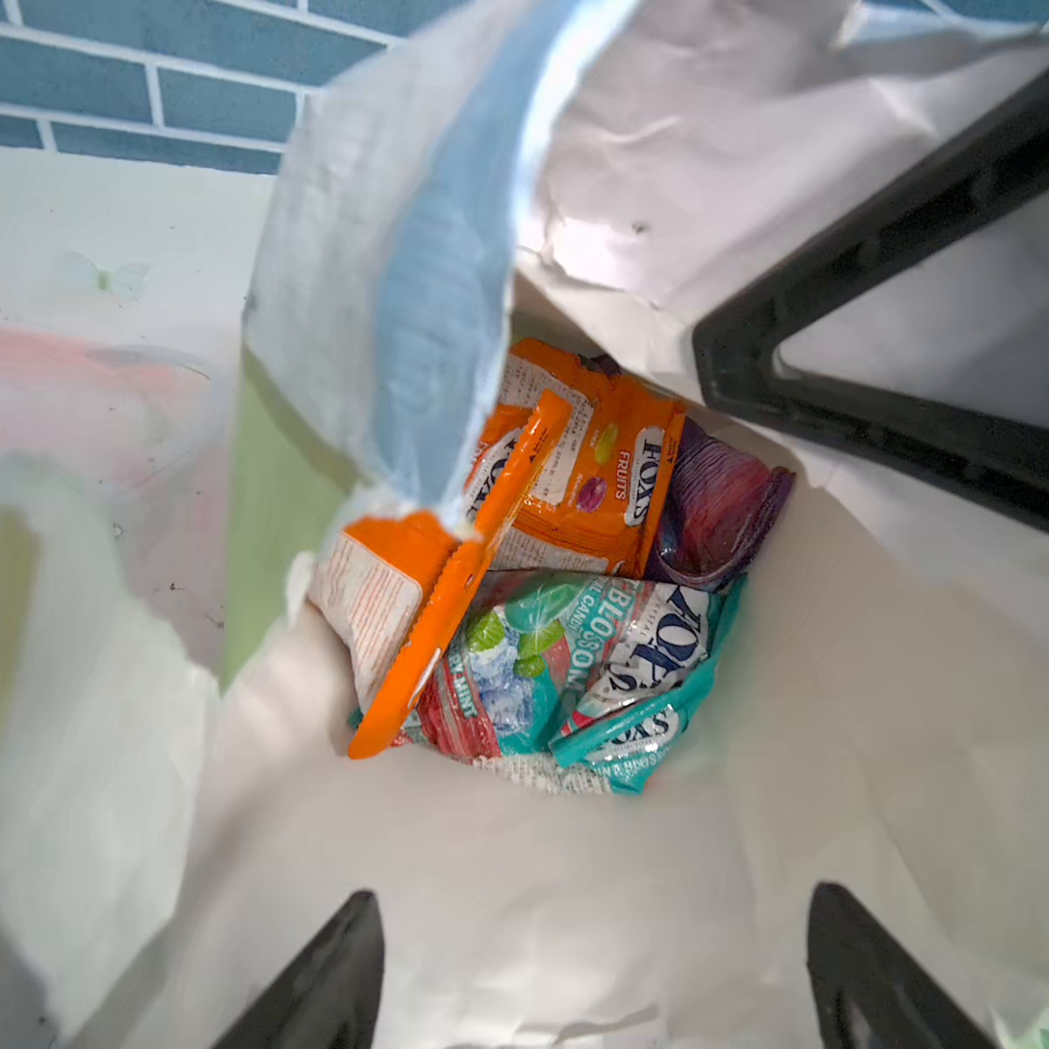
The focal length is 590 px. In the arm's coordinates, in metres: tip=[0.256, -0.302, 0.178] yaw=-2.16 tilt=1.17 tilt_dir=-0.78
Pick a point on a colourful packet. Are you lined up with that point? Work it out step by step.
Colourful packet: pixel (724, 540)
Where the gripper would land if it went straight down: (413, 982)
Error right in the image ≈ 0.072 m
Error up in the image ≈ 0.126 m
Image right, in the arm's axes = (cos(yaw), sin(yaw)) = (cos(-2.16), sin(-2.16)) = (-0.556, -0.831)
Image up, in the arm's axes = (-sin(yaw), cos(yaw)) = (0.831, -0.556)
Move = error right * image right + error up * image up = 0.072 * (-0.556, -0.831) + 0.126 * (0.831, -0.556) = (0.065, -0.130) m
New position = tip + move = (0.256, -0.302) + (0.065, -0.130) = (0.321, -0.432) m
Length of the move = sqrt(0.065^2 + (-0.130)^2) = 0.145 m
Lined up (within 0.02 m)? 0.145 >= 0.02, so no
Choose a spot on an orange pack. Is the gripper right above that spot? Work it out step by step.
Orange pack: pixel (590, 515)
Where the gripper would land if it went straight down: (413, 982)
Error right in the image ≈ 0.020 m
Error up in the image ≈ 0.126 m
Image right, in the arm's axes = (cos(yaw), sin(yaw)) = (cos(-2.16), sin(-2.16)) = (-0.556, -0.831)
Image up, in the arm's axes = (-sin(yaw), cos(yaw)) = (0.831, -0.556)
Move = error right * image right + error up * image up = 0.020 * (-0.556, -0.831) + 0.126 * (0.831, -0.556) = (0.094, -0.087) m
New position = tip + move = (0.256, -0.302) + (0.094, -0.087) = (0.350, -0.389) m
Length of the move = sqrt(0.094^2 + (-0.087)^2) = 0.128 m
Lined up (within 0.02 m)? 0.128 >= 0.02, so no
